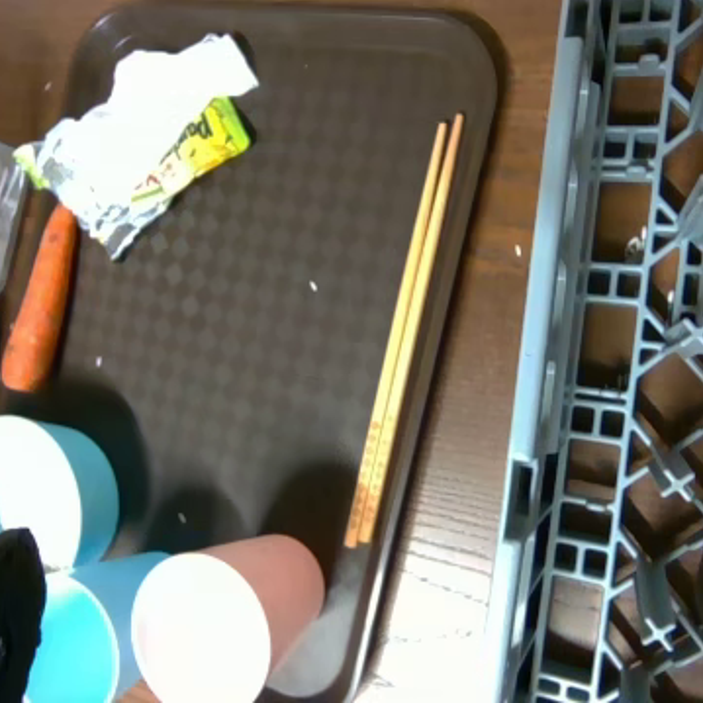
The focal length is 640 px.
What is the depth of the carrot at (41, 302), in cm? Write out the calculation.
True size ≈ 12.7 cm
Edge pixels: (20, 391), (65, 209)
Size in the image = sqrt((65 - 20)^2 + (391 - 209)^2) = 187 px
Depth = focal length * true size / size in the image = 640 * 12.7 / 187 = 43.5 cm
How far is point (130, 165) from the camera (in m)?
0.397
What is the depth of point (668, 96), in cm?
29.8
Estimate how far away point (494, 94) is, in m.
0.340
